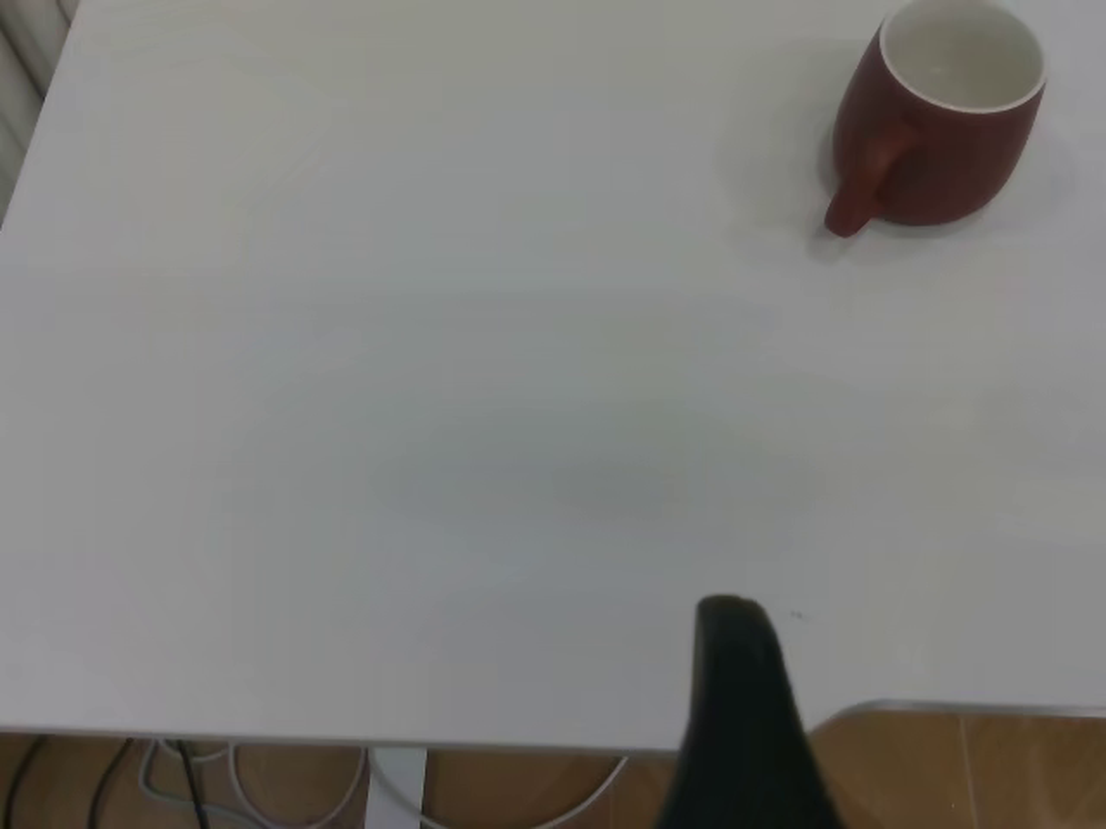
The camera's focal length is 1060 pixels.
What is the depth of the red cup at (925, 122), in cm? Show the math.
Actual size ≈ 8.9 cm
Opposite edges: (848, 92), (1016, 159)
Size in the image = √((1016 - 848)² + (159 - 92)²) = 181 px
Depth = focal length × actual size / size in the image = 1060 × 8.9 / 181 = 52.1 cm
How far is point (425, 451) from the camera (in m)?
0.516
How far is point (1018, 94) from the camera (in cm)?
50.6
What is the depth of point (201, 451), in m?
0.518
